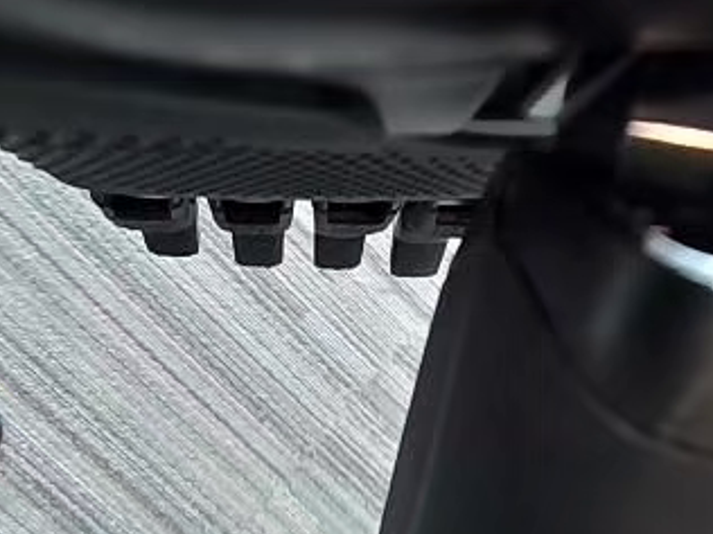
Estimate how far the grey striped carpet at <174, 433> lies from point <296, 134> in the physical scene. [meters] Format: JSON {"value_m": 0.567}
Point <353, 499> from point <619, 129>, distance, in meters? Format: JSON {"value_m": 0.622}
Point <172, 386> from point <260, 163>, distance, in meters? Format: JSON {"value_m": 0.549}
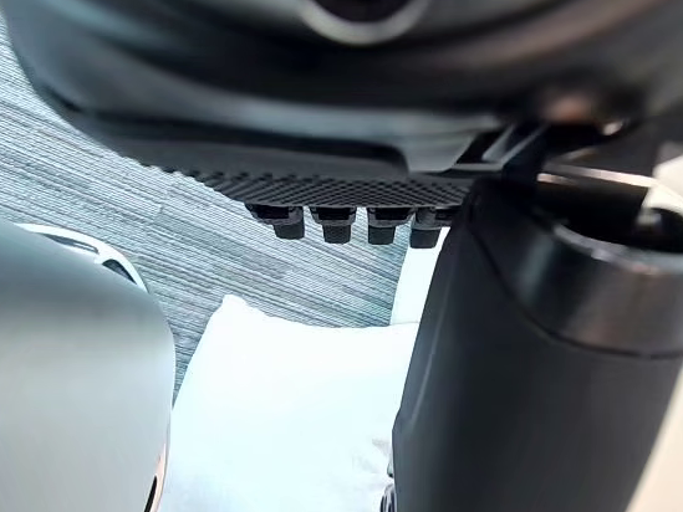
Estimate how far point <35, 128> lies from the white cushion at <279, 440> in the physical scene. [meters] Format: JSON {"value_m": 0.598}
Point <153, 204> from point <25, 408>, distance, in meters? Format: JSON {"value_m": 0.553}
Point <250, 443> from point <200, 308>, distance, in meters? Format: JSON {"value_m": 0.302}
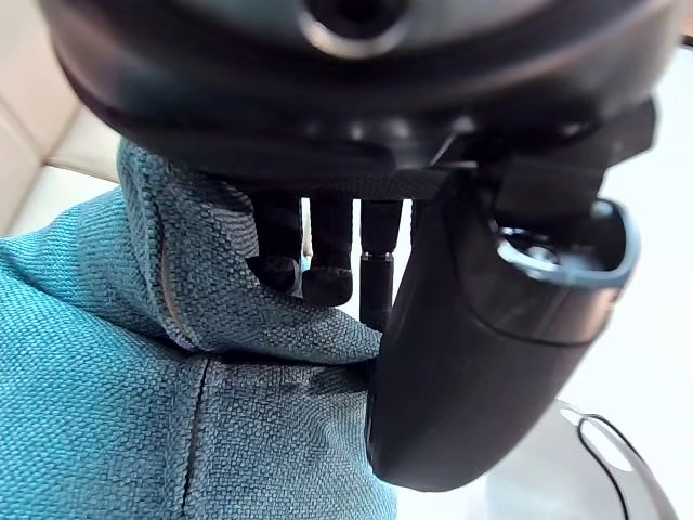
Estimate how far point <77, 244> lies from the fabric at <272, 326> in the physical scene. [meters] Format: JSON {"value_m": 0.051}
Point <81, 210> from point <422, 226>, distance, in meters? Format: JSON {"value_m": 0.085}
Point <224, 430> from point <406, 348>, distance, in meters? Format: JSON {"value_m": 0.048}
